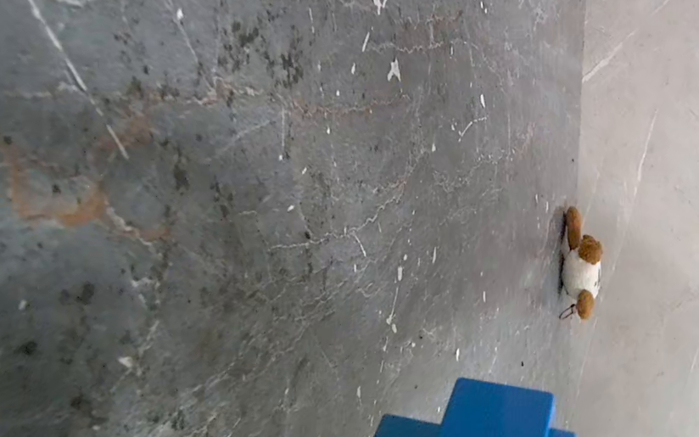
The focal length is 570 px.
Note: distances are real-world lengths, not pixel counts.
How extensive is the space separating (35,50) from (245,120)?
50 mm

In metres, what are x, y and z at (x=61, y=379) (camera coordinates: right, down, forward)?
(-0.049, 0.027, 0.108)

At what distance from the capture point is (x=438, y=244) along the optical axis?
0.26m

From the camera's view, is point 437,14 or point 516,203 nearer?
point 437,14

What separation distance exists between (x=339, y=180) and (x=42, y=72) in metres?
0.09

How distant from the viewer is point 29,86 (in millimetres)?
105

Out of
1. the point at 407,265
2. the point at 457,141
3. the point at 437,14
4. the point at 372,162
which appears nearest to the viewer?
the point at 372,162

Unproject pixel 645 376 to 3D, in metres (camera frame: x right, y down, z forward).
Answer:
(0.374, 0.185, 0.650)

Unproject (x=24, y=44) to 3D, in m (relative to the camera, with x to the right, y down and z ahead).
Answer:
(-0.050, -0.025, 0.104)

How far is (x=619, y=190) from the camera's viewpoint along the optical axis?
67.5 cm

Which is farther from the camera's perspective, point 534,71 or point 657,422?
point 657,422

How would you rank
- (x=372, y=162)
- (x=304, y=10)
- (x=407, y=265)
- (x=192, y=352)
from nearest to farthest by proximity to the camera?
(x=192, y=352) → (x=304, y=10) → (x=372, y=162) → (x=407, y=265)

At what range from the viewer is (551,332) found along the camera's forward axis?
526 millimetres

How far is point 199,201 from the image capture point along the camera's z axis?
13.6 cm

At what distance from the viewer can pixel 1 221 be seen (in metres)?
0.10

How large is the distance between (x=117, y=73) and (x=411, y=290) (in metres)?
0.14

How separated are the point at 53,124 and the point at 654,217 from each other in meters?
0.69

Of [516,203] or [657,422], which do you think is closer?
[516,203]

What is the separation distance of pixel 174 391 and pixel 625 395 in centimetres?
68.3

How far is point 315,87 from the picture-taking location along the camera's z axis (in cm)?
17.3

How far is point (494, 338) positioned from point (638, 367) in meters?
0.42

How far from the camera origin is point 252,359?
15.0 cm

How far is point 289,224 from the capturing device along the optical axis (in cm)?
16.4
